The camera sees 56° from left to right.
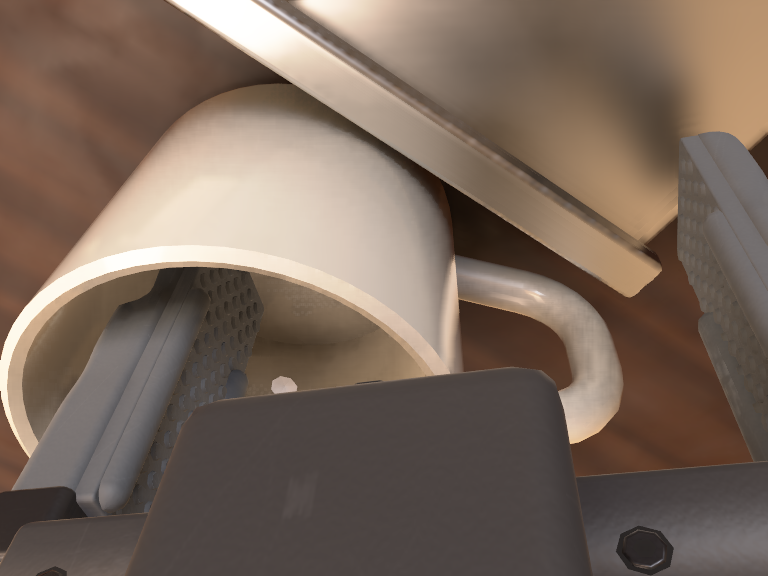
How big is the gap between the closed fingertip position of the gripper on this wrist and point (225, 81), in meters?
0.067

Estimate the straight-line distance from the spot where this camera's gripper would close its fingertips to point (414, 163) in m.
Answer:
0.020

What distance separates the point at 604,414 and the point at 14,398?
11.4 centimetres

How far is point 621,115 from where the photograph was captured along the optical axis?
5.97 inches

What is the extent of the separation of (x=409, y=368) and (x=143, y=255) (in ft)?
0.290

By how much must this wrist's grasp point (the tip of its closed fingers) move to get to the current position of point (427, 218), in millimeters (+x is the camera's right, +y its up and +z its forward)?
(-5, 3, -4)

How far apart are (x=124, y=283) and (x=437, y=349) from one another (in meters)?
0.092

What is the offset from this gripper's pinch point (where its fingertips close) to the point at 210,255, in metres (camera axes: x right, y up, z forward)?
(-0.041, -0.007, -0.047)

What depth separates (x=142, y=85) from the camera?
17.5 cm

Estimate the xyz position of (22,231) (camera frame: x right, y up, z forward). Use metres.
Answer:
(-0.103, 0.016, 0.204)

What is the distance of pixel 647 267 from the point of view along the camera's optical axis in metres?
0.167

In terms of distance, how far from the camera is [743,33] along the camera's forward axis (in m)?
0.140

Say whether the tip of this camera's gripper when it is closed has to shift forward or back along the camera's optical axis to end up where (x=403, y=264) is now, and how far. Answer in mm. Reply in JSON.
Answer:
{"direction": "back", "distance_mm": 29}

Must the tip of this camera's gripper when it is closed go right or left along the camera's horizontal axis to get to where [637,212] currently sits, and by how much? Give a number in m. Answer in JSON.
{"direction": "right", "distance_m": 0.044}

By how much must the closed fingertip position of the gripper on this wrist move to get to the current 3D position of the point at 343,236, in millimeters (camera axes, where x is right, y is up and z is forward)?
(-21, -4, -35)

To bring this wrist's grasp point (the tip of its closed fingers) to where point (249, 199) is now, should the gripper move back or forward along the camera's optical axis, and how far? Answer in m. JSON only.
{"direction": "back", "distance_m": 0.035}

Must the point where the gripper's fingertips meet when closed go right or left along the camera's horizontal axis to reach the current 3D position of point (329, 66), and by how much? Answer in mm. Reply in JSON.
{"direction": "left", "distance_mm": 25}

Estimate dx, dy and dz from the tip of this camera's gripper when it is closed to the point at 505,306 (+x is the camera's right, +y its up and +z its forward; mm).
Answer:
(16, -17, 22)

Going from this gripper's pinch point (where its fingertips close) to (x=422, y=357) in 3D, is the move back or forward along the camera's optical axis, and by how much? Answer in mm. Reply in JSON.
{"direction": "back", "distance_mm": 38}

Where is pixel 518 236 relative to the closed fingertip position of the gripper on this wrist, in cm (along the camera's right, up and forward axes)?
(2.2, 0.2, 3.7)
